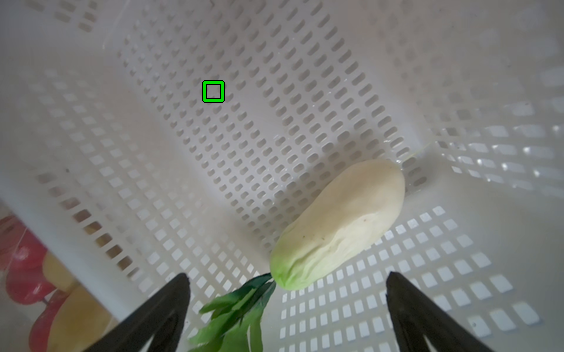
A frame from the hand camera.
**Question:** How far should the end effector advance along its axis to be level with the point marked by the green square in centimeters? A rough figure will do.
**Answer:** 13 cm

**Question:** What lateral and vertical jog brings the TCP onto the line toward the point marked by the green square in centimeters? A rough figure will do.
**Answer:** left 7 cm; up 7 cm

